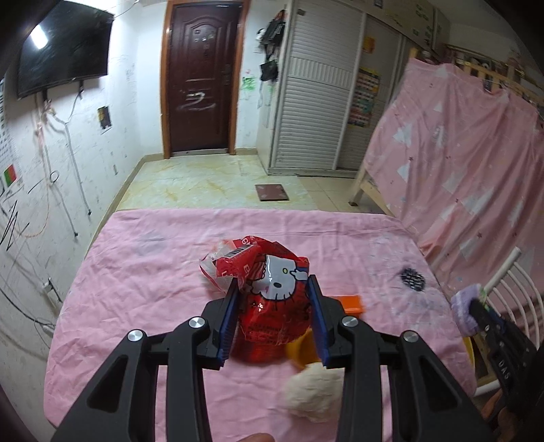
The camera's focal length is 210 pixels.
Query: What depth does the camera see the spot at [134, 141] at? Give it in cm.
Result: Looks like 178.5 cm.
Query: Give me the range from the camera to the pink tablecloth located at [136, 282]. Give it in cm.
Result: Approximately 21.8 cm.
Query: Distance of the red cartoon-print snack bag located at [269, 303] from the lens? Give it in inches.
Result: Around 3.9 in.
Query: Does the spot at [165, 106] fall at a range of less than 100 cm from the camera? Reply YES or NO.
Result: NO
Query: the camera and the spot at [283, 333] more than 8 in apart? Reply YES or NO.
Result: NO
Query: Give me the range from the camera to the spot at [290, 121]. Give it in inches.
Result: Its depth is about 69.2 in.
